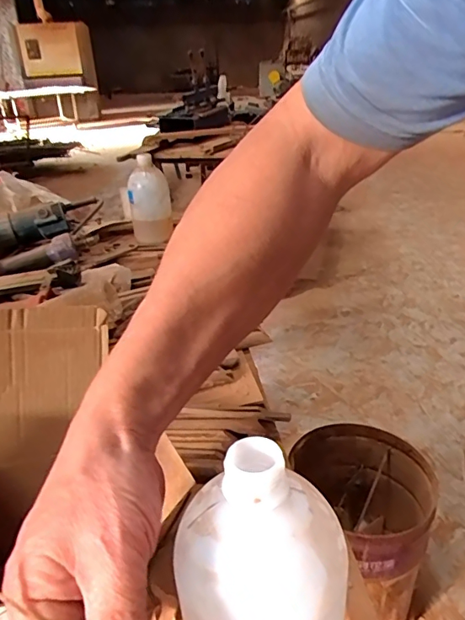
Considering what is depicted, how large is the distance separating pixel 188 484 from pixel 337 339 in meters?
1.856

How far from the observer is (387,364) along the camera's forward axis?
1.862 m

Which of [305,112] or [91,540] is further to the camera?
[305,112]

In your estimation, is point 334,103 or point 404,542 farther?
point 404,542

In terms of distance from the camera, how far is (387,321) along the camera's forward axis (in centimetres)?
219.4

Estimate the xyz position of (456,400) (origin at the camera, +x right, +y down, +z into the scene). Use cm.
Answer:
(79.2, 32.0, 166.8)

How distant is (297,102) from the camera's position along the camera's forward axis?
1.007 feet

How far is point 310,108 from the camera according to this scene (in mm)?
303

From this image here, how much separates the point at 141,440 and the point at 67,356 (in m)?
0.141

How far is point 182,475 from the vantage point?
0.331 m

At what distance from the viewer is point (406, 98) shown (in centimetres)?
27.2

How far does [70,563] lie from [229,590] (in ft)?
0.244

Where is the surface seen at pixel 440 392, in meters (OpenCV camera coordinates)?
(0.749, 0.299, 1.704)

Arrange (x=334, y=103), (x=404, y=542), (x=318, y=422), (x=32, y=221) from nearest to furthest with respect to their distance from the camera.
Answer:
(x=334, y=103) < (x=404, y=542) < (x=32, y=221) < (x=318, y=422)

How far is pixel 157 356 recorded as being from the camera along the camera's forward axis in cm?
26.3

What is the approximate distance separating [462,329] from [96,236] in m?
1.635

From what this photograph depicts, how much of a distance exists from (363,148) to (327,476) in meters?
0.938

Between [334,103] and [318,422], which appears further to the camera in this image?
[318,422]

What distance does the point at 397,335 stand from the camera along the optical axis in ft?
6.776

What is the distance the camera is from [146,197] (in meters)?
1.076

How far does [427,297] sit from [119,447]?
2.362m

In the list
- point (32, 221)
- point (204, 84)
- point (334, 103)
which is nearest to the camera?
point (334, 103)

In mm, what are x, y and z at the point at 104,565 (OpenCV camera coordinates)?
(-54, 107, 197)
